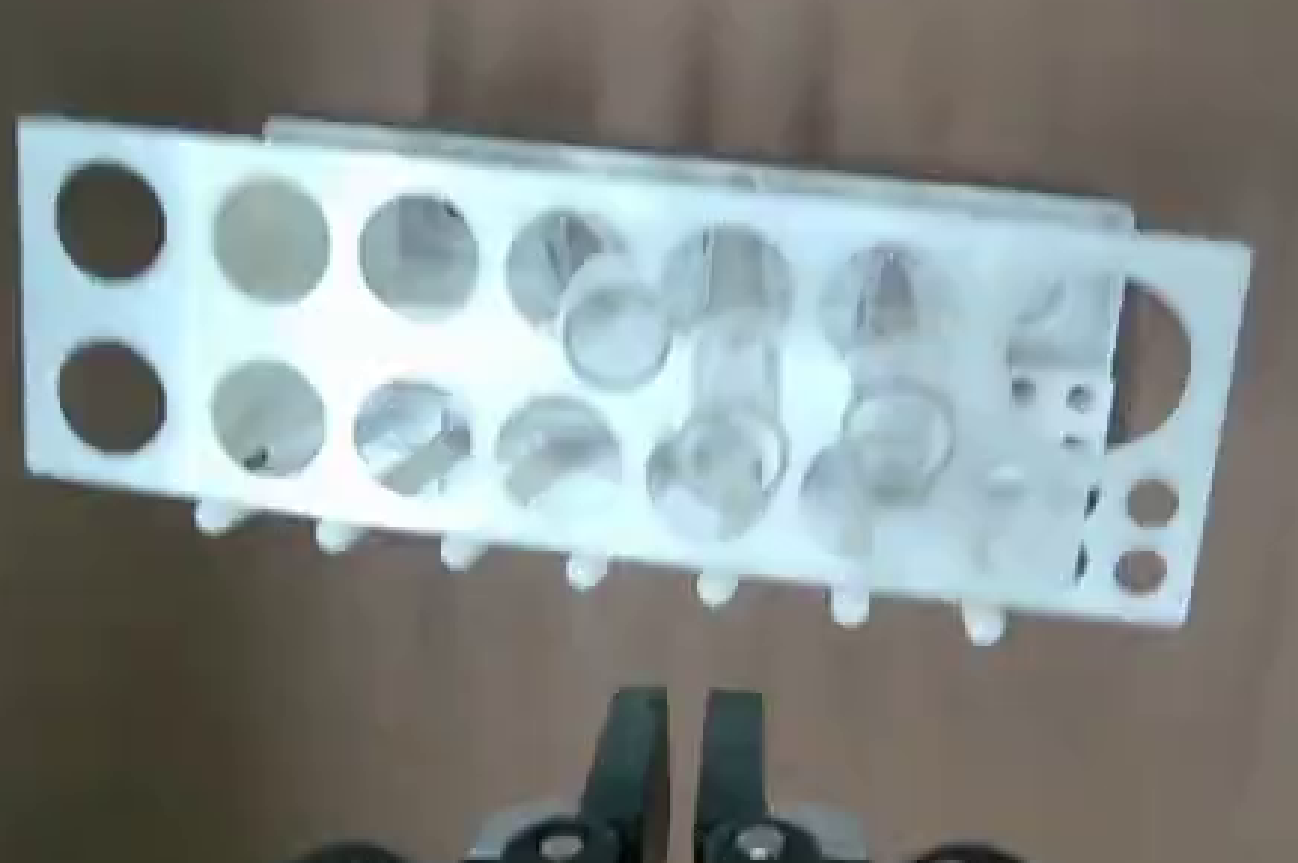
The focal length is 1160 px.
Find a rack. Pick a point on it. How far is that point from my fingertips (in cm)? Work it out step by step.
Where the fingertips would meet: pixel (691, 745), depth ≈ 15.6 cm
Rack: pixel (495, 355), depth ≈ 20.6 cm
Forward = object depth - fingertip depth = 20.6 - 15.6 = 5.0 cm
Right of the fingertips ≈ -3.8 cm
Down from the fingertips ≈ -5.2 cm
Distance = √(forward² + right² + down²) = √(5.0² + (-3.8)² + (-5.2)²) = 8.2 cm
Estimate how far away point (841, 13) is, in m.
0.283
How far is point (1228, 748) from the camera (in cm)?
30.8
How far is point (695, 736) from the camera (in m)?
0.324
